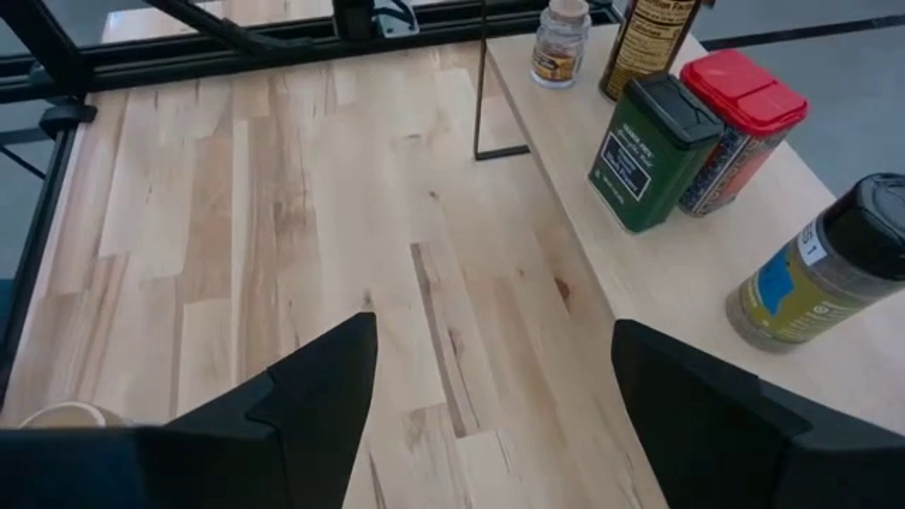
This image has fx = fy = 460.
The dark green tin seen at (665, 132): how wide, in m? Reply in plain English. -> The real-world width of the dark green tin seen at (665, 132) is close to 0.058 meters.
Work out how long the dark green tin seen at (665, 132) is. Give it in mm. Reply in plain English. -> Physically, the dark green tin seen at (665, 132) is about 85 millimeters in length.
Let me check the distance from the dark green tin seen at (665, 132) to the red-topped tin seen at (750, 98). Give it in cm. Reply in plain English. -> A string stretched from the dark green tin seen at (665, 132) to the red-topped tin seen at (750, 98) would measure 6.1 centimeters.
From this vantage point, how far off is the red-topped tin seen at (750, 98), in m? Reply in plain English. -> Seen from the camera, the red-topped tin seen at (750, 98) lies at a depth of 0.260 meters.
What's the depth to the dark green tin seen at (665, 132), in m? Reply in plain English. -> From the viewpoint of this photo, the dark green tin seen at (665, 132) is 0.248 meters away.
